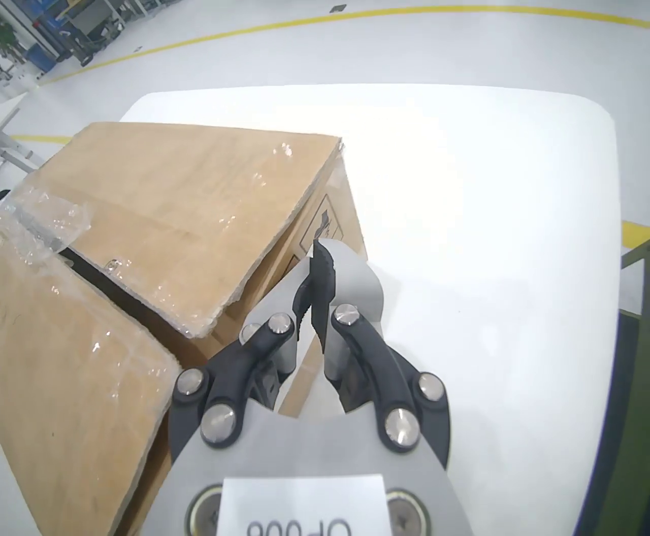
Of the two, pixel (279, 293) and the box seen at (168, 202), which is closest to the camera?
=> I'd say pixel (279, 293).
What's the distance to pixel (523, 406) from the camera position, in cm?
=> It's roughly 18.2 centimeters from the lens.
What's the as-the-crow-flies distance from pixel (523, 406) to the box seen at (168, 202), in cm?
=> My estimate is 29.9 centimeters.
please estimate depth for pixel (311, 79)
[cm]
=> The camera is 147.9 centimeters from pixel (311, 79).
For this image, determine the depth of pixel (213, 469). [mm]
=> About 51 millimeters.
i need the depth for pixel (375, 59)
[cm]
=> 137.8 centimeters.
